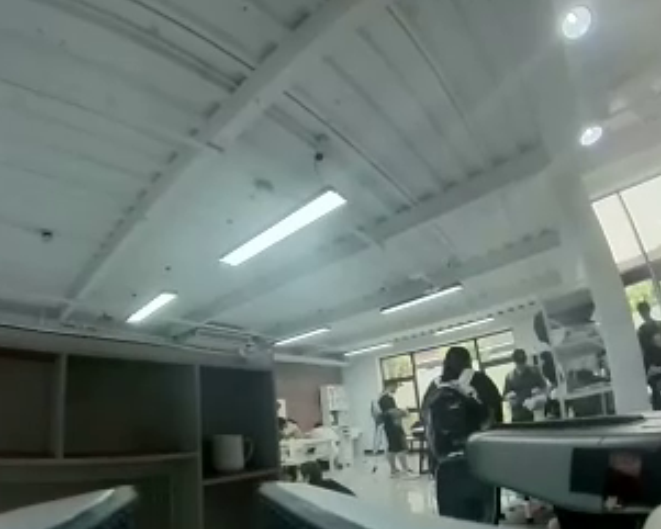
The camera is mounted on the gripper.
What is the distance between the camera and point (332, 407), in m? Roughly is fine.
Answer: 4.4 meters
What is the distance between the camera and point (97, 227), in m? Roughly is fine.
Answer: 2.6 meters
What is the distance between the camera and point (497, 242), in m? Roughly is fine.
Answer: 4.4 meters
